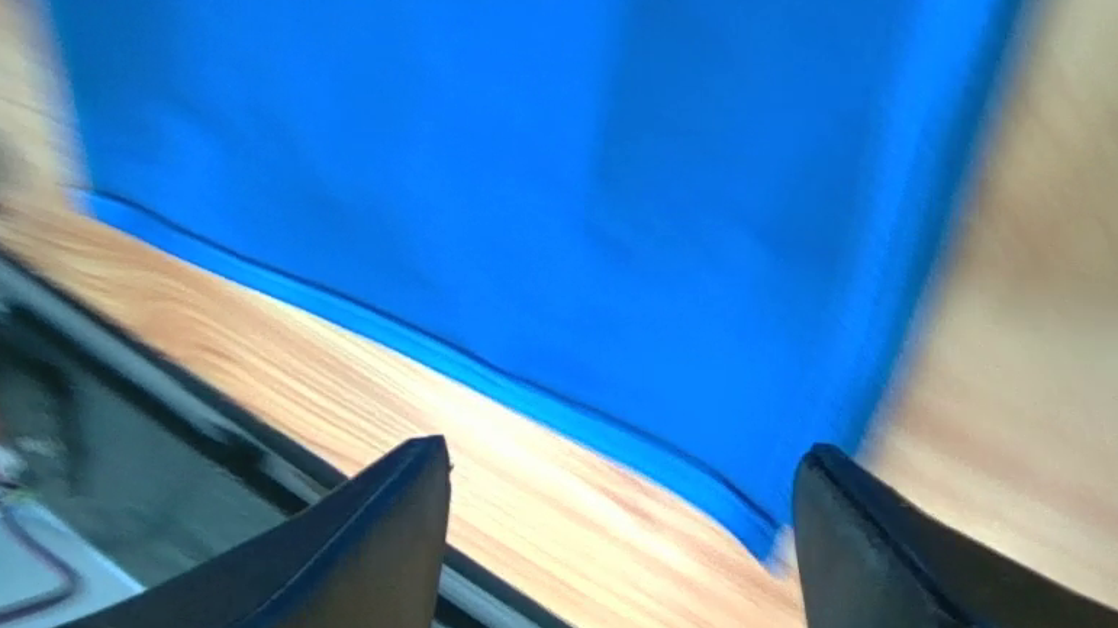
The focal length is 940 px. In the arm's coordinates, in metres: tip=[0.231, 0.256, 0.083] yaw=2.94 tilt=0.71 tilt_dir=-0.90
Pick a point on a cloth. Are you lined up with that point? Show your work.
Cloth: pixel (531, 89)
Spot straight below the gripper: (778, 322)
Offset right in the picture ≈ -0.058 m
Offset up in the picture ≈ 0.043 m
Picture right, in the arm's axes = (cos(yaw), sin(yaw)) = (cos(2.94), sin(2.94)) = (-0.980, 0.200)
Picture up, in the arm's axes = (-sin(yaw), cos(yaw)) = (-0.200, -0.980)
Move = offset right × picture right + offset up × picture up = -0.058 × (-0.980, 0.200) + 0.043 × (-0.200, -0.980) = (0.048, -0.054) m
Goal = tip + move = (0.231, 0.256) + (0.048, -0.054) = (0.279, 0.202) m
Distance to move = √(0.048² + (-0.054)²) = 0.072 m
Lined up (within 0.02 m)? 0.072 ≥ 0.02, so no
